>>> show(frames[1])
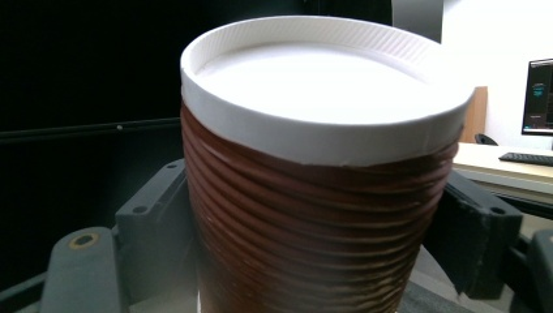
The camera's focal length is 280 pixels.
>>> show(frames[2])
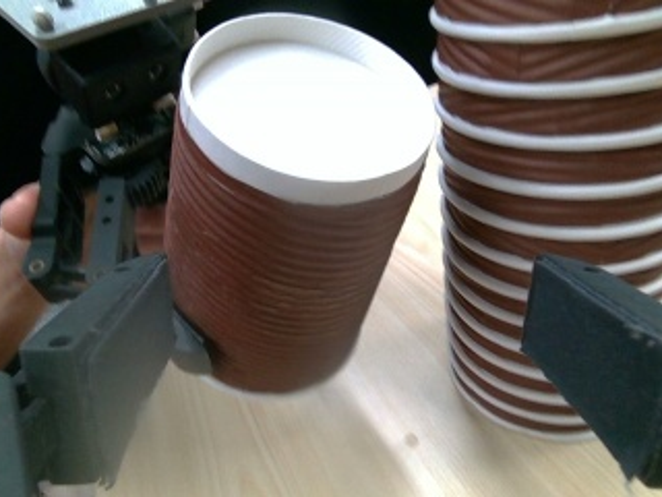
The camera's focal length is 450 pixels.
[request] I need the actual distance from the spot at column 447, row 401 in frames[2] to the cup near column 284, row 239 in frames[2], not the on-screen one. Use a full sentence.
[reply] distance from the spot at column 447, row 401 in frames[2] to the cup near column 284, row 239 in frames[2] is roughly 17 centimetres
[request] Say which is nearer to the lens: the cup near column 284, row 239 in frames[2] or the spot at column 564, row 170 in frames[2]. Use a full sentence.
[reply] Measured from the camera, the closer of the cup near column 284, row 239 in frames[2] and the spot at column 564, row 170 in frames[2] is the cup near column 284, row 239 in frames[2].
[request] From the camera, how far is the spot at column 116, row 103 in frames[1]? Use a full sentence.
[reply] The spot at column 116, row 103 in frames[1] has a depth from the camera of 117 centimetres.
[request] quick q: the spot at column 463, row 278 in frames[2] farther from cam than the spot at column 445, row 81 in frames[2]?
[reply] yes
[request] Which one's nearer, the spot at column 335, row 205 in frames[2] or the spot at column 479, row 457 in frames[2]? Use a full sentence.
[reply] Checking the spot at column 335, row 205 in frames[2] against the spot at column 479, row 457 in frames[2], the one with less depth is the spot at column 335, row 205 in frames[2].
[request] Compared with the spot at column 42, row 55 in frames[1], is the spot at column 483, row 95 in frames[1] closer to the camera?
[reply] no
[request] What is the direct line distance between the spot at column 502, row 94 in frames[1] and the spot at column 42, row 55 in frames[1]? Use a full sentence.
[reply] Taking depth into account, the spot at column 502, row 94 in frames[1] and the spot at column 42, row 55 in frames[1] are 461 centimetres apart.
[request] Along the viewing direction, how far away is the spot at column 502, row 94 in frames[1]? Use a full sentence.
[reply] Along the camera's viewing axis, the spot at column 502, row 94 in frames[1] is 364 centimetres out.
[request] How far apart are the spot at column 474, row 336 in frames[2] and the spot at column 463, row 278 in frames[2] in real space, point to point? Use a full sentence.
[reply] In the real scene, the spot at column 474, row 336 in frames[2] and the spot at column 463, row 278 in frames[2] are separated by 3 centimetres, point to point.
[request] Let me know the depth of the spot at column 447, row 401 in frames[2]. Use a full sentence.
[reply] In camera coordinates, the spot at column 447, row 401 in frames[2] has a depth of 23 centimetres.
